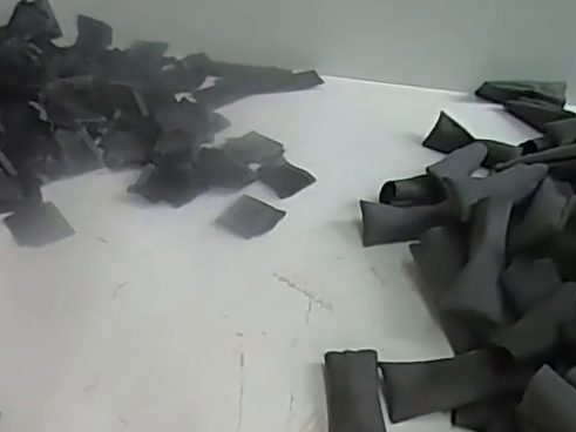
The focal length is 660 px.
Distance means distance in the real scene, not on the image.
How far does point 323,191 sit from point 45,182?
0.279m

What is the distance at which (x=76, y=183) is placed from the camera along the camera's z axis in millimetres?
652

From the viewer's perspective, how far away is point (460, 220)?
1.863ft

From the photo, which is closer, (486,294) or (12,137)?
(486,294)

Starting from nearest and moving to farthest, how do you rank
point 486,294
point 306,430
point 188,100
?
1. point 306,430
2. point 486,294
3. point 188,100

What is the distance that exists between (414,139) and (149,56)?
0.366 metres

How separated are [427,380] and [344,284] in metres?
0.122

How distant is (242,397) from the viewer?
1.581 ft

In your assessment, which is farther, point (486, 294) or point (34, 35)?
point (34, 35)

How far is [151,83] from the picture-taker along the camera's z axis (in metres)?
0.786

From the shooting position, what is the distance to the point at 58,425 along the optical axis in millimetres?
449

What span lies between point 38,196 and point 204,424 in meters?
0.299

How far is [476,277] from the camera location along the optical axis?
20.53 inches

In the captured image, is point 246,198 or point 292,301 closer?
point 292,301

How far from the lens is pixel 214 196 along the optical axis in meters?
0.652

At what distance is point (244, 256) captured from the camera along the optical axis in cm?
59.3

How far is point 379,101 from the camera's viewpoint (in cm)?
81.7

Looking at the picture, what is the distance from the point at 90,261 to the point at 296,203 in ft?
0.680

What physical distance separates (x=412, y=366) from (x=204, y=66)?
527 mm

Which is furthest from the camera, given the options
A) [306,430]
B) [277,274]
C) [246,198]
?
[246,198]

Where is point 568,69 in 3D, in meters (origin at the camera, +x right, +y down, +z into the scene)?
(0.460, -0.240, 1.109)

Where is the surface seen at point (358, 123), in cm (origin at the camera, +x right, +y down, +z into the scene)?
(8.2, -10.8, 77.6)

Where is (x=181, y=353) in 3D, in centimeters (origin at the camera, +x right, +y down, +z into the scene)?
(-8.3, 10.7, 50.8)
